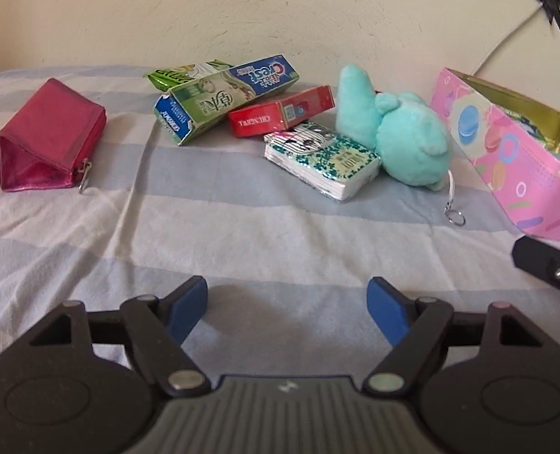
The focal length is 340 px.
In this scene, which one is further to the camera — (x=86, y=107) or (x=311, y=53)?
(x=311, y=53)

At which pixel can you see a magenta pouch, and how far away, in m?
[51, 139], 0.197 m

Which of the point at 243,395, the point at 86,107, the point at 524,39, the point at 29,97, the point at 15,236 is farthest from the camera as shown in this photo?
the point at 524,39

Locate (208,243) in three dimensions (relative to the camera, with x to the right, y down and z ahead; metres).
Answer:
(-0.040, 0.010, 0.189)

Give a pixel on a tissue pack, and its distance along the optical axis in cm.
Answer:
(321, 161), 23.0 cm

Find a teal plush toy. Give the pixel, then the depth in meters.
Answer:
[403, 134], 0.222 meters

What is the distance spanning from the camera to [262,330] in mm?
153

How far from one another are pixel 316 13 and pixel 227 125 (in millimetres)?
236

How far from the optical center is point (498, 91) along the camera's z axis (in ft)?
1.42

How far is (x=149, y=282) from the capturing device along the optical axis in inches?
6.38

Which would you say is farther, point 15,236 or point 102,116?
point 102,116

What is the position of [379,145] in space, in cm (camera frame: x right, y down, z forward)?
(7.6, -6.2, 24.7)

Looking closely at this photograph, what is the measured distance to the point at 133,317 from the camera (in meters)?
0.09

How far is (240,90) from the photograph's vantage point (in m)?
0.29

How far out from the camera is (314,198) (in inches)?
9.17

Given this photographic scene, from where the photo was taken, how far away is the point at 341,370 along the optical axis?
5.60 inches

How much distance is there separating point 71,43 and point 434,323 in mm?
558

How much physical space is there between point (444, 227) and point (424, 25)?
34.4 centimetres

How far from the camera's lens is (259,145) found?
0.901 ft

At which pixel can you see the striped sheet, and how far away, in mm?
(249,239), 196 mm

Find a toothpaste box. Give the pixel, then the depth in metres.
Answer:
[226, 98], 0.275 metres

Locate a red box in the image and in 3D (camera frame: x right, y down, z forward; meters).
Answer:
(281, 116), at (0.001, -0.083, 0.246)

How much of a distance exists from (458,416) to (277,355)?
0.10 metres
